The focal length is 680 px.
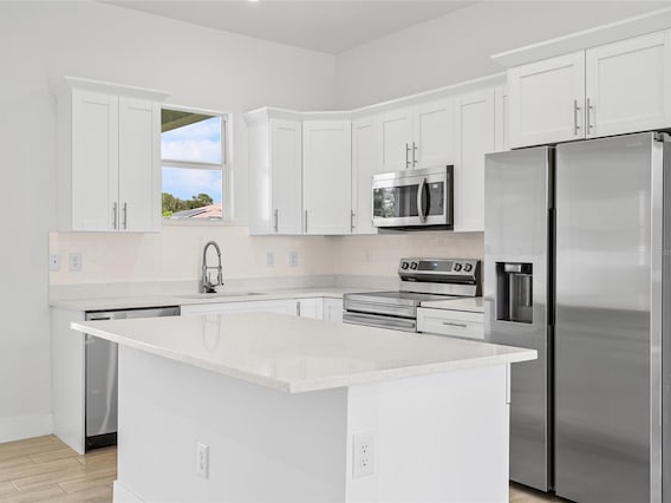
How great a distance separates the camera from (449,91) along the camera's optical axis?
450 centimetres

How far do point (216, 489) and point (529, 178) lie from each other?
213cm

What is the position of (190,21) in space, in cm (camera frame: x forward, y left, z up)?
(516, 111, 176)

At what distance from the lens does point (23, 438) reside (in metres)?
4.37

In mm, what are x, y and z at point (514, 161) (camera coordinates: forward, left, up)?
(3529, -930, 470)

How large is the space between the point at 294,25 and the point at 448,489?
409 cm

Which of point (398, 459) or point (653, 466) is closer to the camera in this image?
point (398, 459)

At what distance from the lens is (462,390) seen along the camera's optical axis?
2.19m

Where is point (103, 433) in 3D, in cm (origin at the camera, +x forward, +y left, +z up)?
(412, 143, -112)

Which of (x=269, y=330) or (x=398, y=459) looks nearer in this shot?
(x=398, y=459)

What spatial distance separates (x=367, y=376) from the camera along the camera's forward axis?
183cm

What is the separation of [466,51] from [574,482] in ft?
10.1

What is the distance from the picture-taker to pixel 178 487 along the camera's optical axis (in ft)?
9.05

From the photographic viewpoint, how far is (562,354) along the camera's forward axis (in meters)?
3.32

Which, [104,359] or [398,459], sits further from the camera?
[104,359]

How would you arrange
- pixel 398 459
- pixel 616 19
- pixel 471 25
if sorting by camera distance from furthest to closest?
1. pixel 471 25
2. pixel 616 19
3. pixel 398 459

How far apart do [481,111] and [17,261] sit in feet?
10.4

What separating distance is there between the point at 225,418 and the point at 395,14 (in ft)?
12.1

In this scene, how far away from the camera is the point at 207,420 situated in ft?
8.47

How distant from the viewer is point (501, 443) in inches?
91.5

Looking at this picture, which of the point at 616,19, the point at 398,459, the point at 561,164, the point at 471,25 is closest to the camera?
the point at 398,459

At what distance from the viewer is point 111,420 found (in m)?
4.16

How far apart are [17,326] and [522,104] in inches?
135
